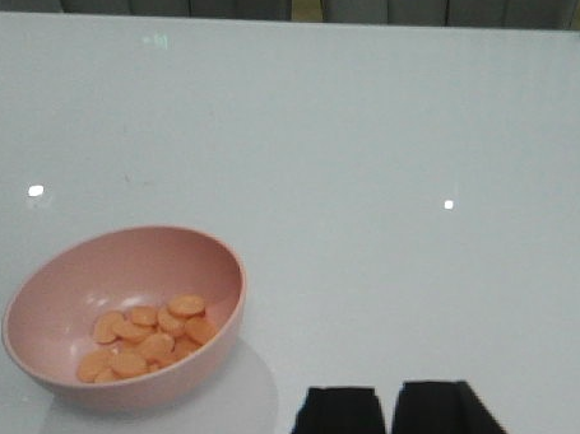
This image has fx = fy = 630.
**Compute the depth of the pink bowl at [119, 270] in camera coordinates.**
The depth is 41.8 centimeters.

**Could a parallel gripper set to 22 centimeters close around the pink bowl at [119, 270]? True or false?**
true

